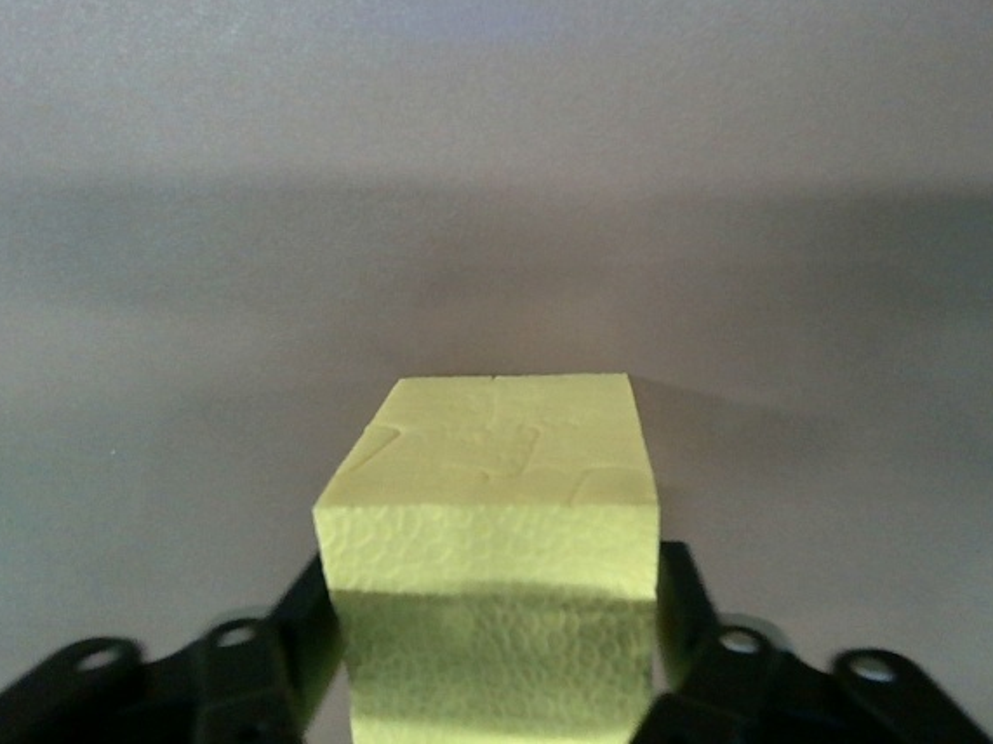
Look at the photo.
**Euclidean distance, fingertips → the yellow block seen at (494, 518)? Tell me briefly.**
Right now, the yellow block seen at (494, 518) is 5.9 cm from the gripper tips.

